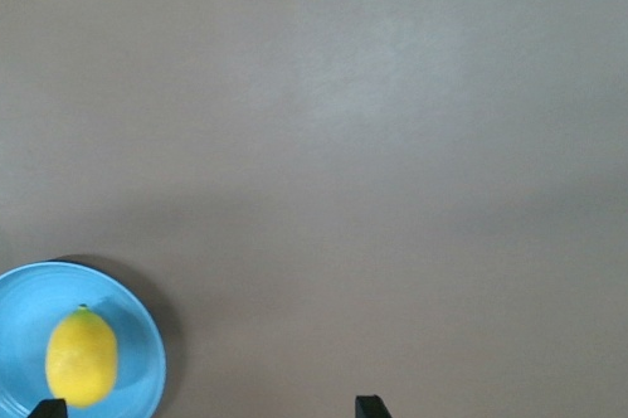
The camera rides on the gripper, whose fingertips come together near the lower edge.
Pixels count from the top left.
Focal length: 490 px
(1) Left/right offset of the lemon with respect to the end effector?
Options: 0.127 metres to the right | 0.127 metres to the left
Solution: 0.127 metres to the left
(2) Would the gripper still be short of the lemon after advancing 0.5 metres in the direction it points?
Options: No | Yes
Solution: No
